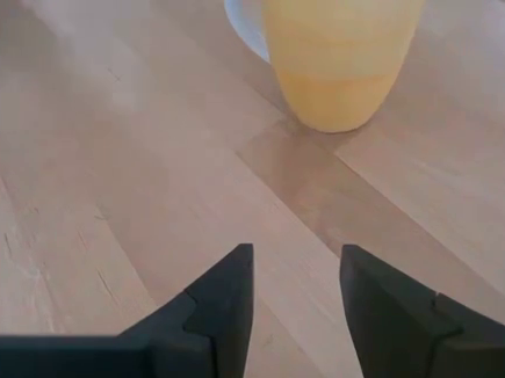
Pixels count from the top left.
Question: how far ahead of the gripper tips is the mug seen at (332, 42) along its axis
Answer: roughly 0.103 m

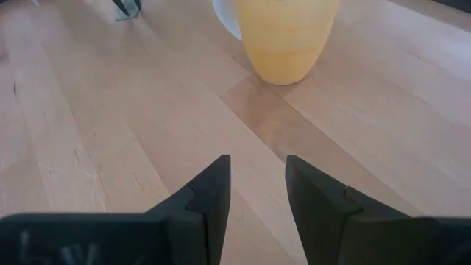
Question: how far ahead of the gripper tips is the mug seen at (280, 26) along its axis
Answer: roughly 0.102 m

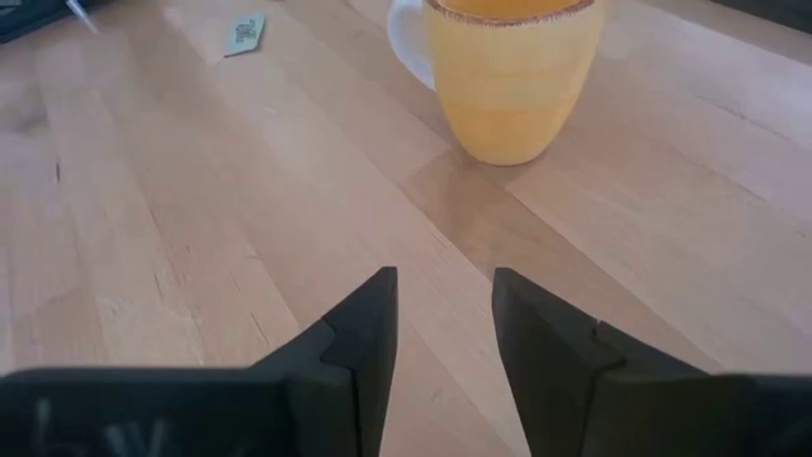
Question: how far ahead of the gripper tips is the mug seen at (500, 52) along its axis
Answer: roughly 0.098 m

